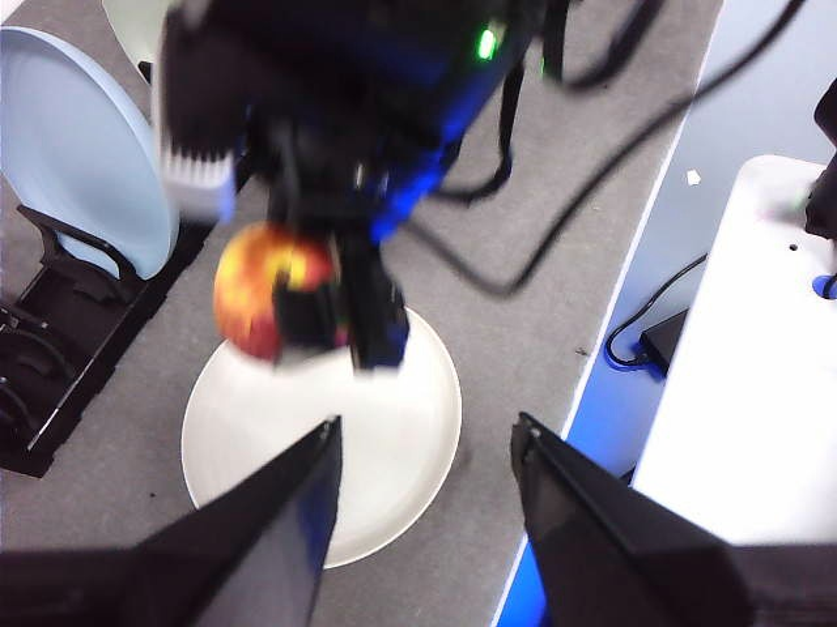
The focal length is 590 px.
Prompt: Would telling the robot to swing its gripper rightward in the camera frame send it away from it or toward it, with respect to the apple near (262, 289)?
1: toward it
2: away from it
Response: 2

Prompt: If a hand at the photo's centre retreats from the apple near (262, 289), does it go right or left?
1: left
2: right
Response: 2

